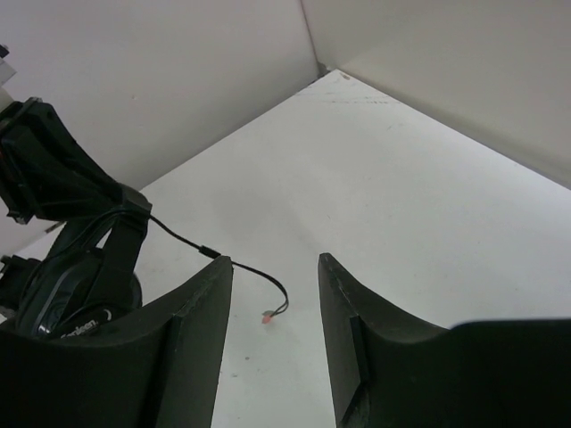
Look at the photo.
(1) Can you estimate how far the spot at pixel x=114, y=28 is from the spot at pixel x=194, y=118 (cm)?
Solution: About 25.4 cm.
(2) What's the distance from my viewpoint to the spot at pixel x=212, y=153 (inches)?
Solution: 32.8 in or so.
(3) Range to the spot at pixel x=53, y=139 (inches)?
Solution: The camera is 12.6 in from the spot at pixel x=53, y=139.
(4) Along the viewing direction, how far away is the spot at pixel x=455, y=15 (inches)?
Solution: It's roughly 19.3 in from the lens.
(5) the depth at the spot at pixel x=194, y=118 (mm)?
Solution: The depth is 892 mm.
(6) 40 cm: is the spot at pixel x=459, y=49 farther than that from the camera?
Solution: yep
